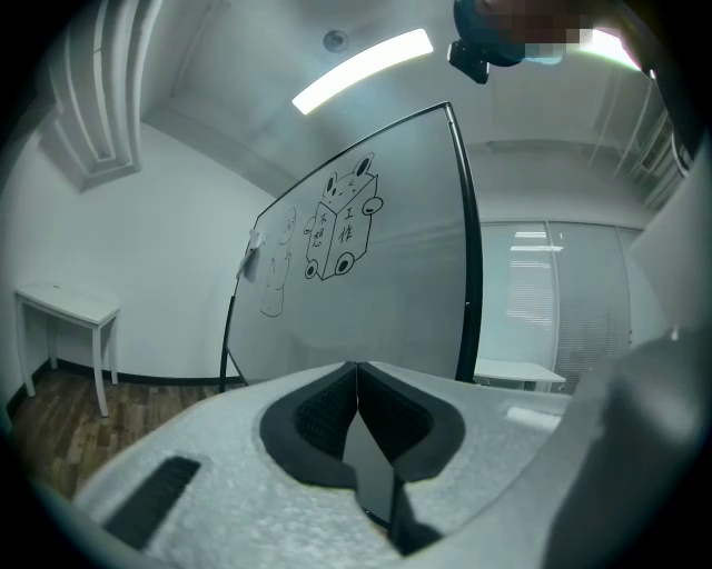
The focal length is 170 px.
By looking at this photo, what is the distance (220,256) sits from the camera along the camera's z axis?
5.025ft

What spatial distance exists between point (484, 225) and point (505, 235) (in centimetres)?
27.4

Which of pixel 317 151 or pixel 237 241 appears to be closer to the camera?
pixel 237 241

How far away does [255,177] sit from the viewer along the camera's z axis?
184.9 cm

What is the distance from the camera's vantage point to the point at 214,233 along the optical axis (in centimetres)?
145.2

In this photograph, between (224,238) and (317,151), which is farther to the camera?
(317,151)

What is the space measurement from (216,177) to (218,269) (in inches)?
41.84

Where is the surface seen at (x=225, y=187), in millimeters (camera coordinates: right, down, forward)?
(-1507, -1087, 1495)

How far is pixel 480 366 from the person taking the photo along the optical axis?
4.503ft

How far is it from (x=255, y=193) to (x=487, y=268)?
115.51 inches

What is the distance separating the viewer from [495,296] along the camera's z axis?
1514mm

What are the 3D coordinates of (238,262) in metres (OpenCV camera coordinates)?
(-1.356, -0.215, 1.704)

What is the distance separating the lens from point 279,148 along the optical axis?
2.057 metres

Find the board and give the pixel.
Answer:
[367,290]

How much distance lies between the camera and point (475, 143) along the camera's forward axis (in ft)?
4.962

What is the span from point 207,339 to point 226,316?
33.1cm

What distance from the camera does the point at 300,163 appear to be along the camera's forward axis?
2418 mm
